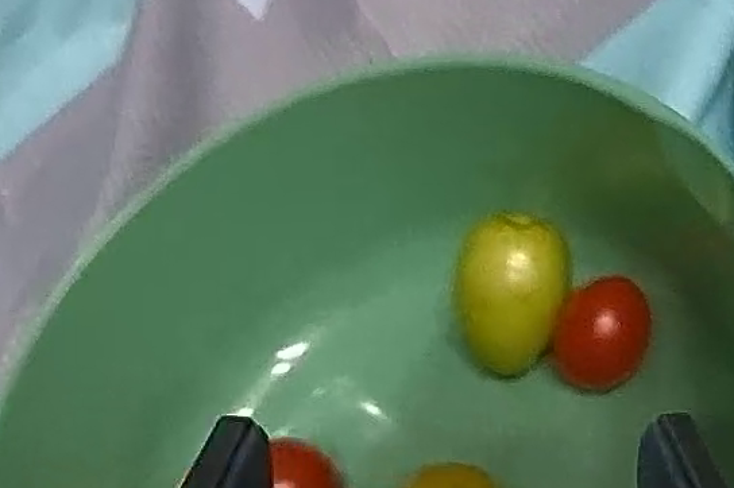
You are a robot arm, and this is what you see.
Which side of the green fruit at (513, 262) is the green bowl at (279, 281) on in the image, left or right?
left

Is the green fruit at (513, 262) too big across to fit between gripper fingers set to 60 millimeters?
no

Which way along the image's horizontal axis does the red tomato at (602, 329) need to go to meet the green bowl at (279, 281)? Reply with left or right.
left

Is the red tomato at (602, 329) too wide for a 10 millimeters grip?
yes

